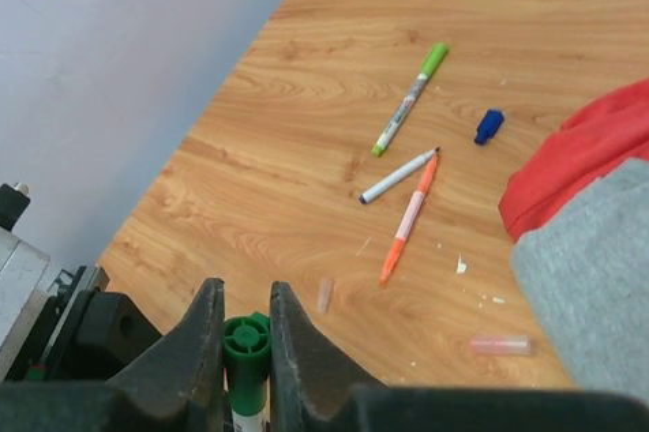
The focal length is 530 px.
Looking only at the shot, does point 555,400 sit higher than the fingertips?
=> No.
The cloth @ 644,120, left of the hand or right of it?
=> Right.
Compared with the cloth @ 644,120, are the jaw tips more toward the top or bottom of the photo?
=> Bottom.
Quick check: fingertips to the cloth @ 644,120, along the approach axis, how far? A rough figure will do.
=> 209 millimetres.
